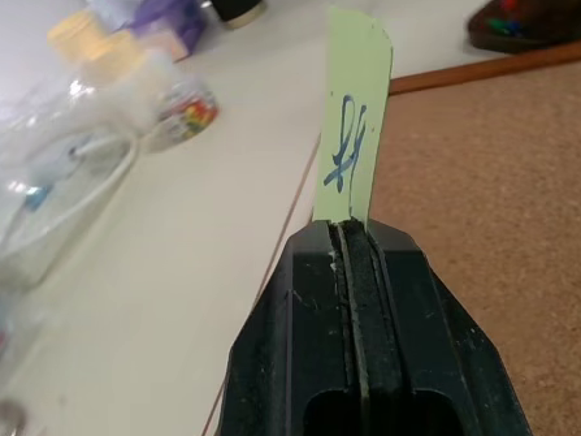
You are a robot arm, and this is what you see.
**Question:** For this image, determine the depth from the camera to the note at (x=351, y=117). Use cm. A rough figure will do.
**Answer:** Approx. 11 cm

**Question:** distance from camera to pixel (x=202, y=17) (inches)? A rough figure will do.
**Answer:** Approx. 28 in

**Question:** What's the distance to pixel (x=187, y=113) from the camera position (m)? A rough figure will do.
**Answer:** Approx. 0.48 m

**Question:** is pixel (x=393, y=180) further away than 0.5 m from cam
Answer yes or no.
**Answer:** No

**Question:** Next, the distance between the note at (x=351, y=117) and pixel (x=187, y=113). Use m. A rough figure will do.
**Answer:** Approx. 0.40 m

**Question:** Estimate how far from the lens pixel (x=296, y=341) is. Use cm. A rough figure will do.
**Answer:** Approx. 6 cm

